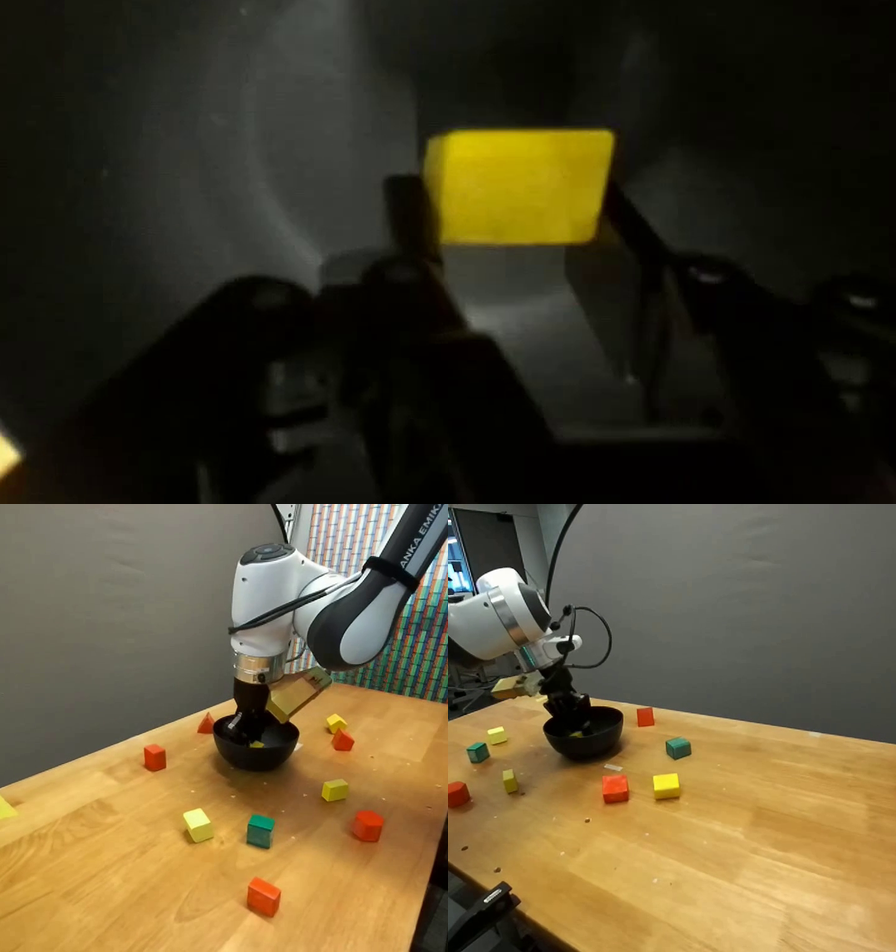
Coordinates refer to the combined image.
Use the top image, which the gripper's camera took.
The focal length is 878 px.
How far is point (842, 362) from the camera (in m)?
0.117
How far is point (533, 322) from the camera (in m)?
0.201
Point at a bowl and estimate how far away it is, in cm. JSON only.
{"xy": [87, 75], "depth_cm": 16.0}
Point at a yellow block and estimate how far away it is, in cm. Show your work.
Location: (523, 188)
Endpoints: (519, 129), (519, 246)
Size in pixels = 246 - 129 = 117 px
Real size ≈ 2.0 cm
Distance from the camera = focal length * real size / size in pixels = 878 * 2.0 / 117 = 15.0 cm
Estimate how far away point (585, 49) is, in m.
0.167
